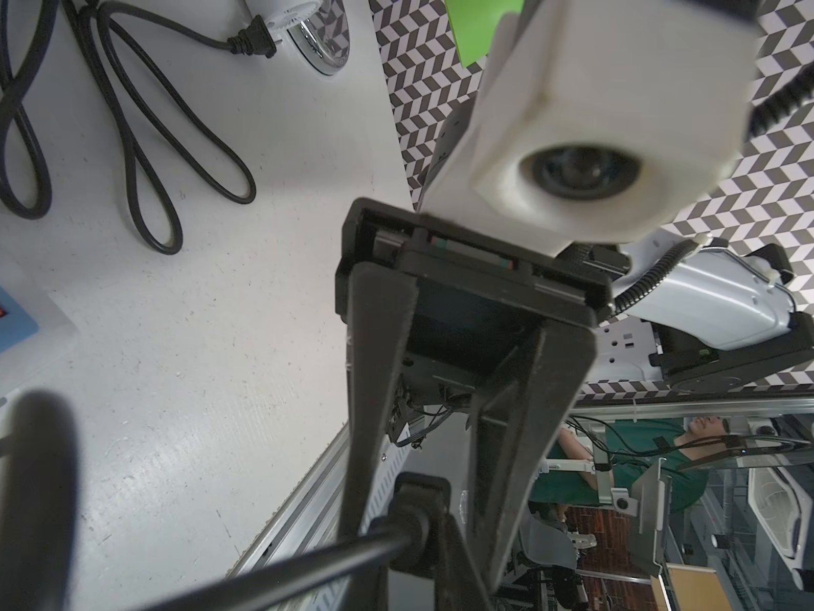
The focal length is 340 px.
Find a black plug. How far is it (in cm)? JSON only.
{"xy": [253, 41], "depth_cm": 32.3}
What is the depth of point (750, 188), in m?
0.561
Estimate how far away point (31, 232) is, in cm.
18.0
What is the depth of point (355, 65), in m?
0.553
